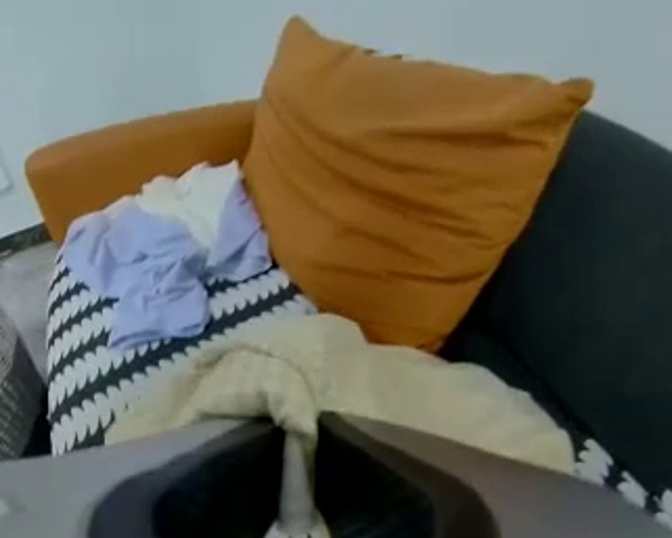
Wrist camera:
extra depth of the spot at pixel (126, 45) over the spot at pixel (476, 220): 52.4cm
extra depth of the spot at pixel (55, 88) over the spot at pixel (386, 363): 42.6cm
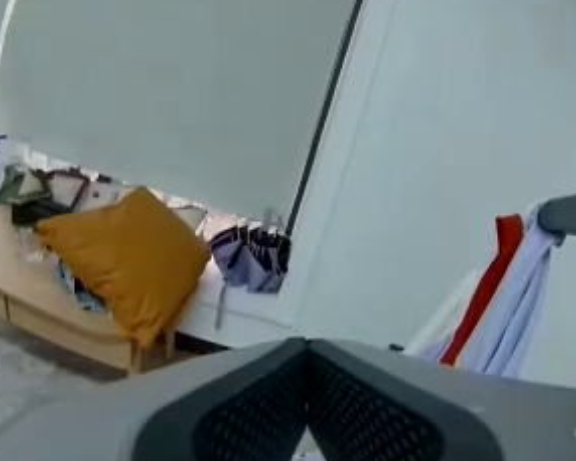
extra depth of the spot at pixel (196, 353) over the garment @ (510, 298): 109.3cm
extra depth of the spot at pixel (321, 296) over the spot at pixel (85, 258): 58.0cm
